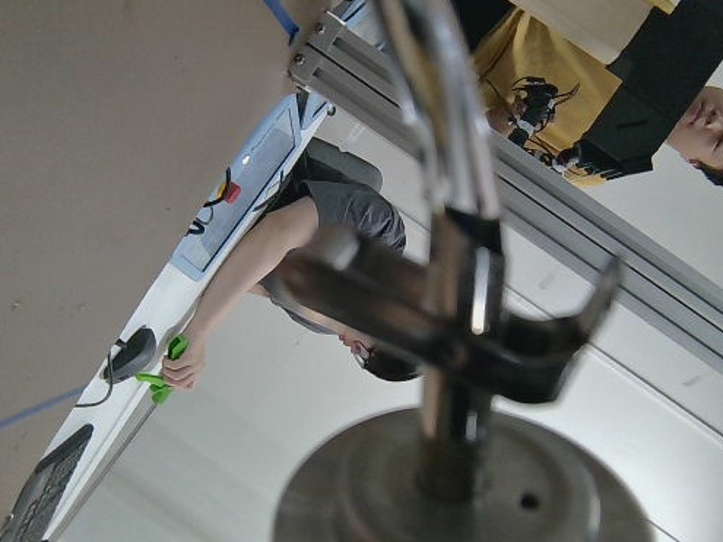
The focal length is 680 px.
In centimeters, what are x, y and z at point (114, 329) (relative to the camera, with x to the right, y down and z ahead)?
(-23.8, 5.6, 65.4)

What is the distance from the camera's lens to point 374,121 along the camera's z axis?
1.999 ft

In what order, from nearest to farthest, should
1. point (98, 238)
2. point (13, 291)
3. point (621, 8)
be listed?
point (13, 291) → point (98, 238) → point (621, 8)

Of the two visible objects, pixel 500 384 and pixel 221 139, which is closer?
pixel 500 384

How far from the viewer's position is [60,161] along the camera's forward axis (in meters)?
0.392

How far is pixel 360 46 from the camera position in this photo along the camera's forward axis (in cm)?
60.5

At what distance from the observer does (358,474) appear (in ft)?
0.566

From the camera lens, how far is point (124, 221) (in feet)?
1.707

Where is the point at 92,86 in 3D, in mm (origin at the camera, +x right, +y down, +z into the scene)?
(-147, -101, 374)

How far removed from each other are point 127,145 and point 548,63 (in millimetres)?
1291

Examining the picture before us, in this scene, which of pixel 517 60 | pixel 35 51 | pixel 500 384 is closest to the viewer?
pixel 500 384

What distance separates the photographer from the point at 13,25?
0.294 metres

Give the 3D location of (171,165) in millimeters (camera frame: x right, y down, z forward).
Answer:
(-149, -82, 534)

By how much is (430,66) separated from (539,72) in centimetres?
150.7

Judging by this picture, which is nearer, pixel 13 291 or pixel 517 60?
pixel 13 291

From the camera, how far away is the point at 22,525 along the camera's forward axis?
112.1cm

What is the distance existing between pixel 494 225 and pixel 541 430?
0.069 meters

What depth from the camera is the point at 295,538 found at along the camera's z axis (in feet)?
0.553

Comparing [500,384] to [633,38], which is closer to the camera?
[500,384]

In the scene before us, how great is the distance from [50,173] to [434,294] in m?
0.307

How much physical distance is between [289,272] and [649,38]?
121.8 centimetres

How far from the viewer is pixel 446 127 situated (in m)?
0.150
